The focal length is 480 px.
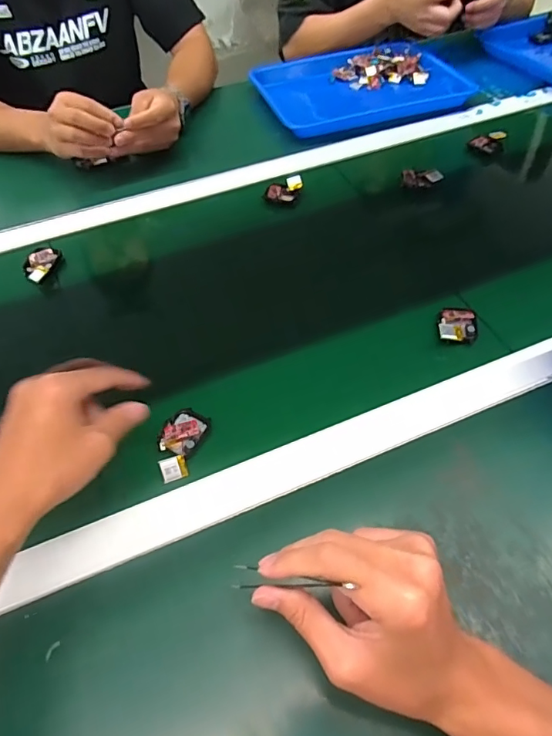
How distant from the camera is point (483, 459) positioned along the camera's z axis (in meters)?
0.41

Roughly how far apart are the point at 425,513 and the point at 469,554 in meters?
0.04

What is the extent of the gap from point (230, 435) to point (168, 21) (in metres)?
0.82

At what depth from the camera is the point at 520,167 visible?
7.376ft

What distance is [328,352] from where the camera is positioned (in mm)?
521

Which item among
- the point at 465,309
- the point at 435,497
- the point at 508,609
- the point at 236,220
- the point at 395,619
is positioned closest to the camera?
the point at 395,619

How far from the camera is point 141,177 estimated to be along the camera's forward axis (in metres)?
0.78

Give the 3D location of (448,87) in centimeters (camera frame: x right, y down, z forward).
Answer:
(29.5, -48.0, 82.2)

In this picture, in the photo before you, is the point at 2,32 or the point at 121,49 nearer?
the point at 2,32

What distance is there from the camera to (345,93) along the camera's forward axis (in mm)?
853

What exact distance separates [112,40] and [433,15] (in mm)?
569

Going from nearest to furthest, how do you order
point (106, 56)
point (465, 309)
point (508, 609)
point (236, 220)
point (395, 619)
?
point (395, 619), point (508, 609), point (465, 309), point (236, 220), point (106, 56)

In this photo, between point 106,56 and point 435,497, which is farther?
point 106,56

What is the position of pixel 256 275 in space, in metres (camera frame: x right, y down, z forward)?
(-0.027, -0.128, 0.665)

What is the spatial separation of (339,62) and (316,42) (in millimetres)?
134

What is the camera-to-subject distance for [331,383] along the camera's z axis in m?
0.50

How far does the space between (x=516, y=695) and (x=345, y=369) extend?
30.4 cm

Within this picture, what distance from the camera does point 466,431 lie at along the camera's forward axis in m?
0.42

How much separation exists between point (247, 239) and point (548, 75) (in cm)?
60.6

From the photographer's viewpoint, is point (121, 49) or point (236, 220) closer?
point (236, 220)

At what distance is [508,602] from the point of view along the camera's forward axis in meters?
0.34

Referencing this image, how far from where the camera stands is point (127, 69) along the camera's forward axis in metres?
0.93

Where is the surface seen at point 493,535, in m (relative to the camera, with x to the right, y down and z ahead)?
(0.167, 0.129, 0.370)
